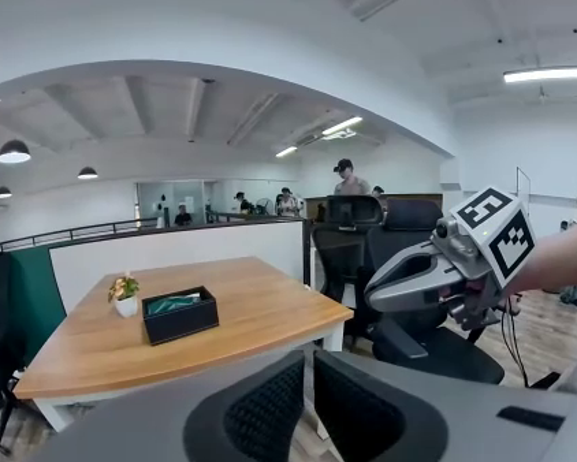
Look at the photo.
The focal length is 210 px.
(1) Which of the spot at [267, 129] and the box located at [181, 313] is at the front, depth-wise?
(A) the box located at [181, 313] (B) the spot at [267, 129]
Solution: A
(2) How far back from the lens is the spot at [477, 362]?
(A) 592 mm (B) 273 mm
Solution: A
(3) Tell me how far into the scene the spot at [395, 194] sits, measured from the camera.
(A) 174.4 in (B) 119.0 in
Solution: A
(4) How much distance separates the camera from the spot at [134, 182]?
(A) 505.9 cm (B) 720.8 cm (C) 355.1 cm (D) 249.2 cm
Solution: A
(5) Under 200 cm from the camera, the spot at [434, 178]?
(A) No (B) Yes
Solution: A
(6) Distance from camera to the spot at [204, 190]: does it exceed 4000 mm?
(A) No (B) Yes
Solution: B
